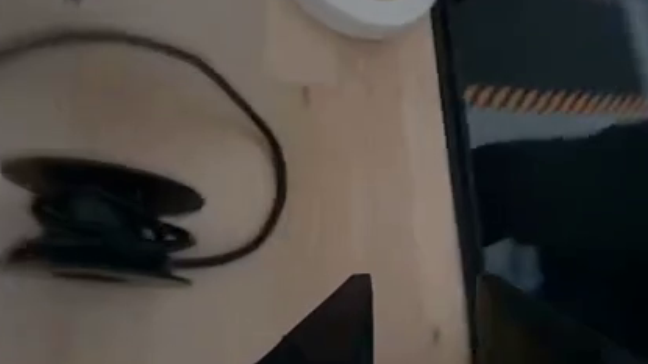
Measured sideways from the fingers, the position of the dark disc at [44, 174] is 0.121 meters to the left.
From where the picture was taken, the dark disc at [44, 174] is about 0.166 meters away.
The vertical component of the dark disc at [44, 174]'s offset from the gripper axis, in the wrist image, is 0.009 meters up.
